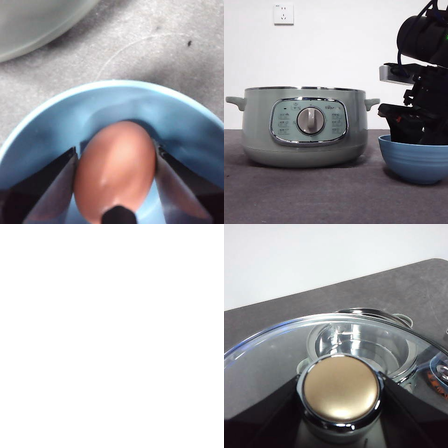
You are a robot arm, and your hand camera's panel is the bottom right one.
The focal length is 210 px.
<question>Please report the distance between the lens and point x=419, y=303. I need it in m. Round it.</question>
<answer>0.80</answer>
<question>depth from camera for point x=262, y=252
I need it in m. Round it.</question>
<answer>0.75</answer>
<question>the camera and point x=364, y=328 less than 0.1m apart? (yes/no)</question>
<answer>no</answer>
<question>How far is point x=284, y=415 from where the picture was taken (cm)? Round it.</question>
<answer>9</answer>
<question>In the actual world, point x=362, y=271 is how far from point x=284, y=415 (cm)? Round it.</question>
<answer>96</answer>
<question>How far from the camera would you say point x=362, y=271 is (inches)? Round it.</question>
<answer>39</answer>
